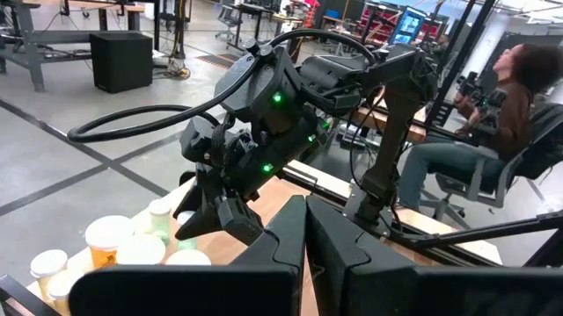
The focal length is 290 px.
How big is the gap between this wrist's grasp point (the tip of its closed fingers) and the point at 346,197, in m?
0.722

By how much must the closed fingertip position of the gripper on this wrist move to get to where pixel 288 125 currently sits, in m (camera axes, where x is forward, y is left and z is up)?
(0.174, 0.005, 0.053)

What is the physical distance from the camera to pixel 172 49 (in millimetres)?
4060

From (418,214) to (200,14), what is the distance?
20.330 feet

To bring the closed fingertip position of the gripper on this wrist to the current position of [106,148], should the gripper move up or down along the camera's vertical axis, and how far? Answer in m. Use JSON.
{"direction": "up", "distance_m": 0.107}

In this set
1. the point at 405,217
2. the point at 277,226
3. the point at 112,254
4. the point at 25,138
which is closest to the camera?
the point at 277,226

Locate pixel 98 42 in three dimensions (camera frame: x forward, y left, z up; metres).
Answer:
(2.694, 1.761, 1.128)

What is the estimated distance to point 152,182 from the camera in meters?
1.940

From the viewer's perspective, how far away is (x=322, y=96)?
0.281 m

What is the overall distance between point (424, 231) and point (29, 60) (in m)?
3.372

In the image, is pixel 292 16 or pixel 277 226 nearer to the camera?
pixel 277 226

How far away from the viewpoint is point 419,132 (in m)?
1.487

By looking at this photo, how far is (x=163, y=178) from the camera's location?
6.572ft

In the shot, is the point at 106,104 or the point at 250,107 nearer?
the point at 250,107

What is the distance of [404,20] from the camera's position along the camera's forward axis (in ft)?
8.711

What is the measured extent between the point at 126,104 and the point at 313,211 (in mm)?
3169

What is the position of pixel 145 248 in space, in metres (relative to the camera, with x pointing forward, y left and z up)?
(0.292, 0.142, -0.091)

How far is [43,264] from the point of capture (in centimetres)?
26.2

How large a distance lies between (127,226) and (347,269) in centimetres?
31.7

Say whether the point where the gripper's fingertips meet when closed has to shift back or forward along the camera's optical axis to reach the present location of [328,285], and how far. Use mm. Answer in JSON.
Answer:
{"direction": "back", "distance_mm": 37}

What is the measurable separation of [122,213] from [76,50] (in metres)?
2.429

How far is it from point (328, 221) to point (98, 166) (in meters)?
2.272

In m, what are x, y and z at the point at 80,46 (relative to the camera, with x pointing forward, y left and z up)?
(3.187, 2.295, 1.286)

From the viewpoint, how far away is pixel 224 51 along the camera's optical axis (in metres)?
5.263

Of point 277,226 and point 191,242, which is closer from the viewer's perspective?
point 277,226

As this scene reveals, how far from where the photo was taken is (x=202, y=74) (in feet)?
13.268

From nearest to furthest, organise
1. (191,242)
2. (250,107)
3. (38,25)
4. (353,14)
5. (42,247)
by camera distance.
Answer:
1. (250,107)
2. (191,242)
3. (42,247)
4. (38,25)
5. (353,14)
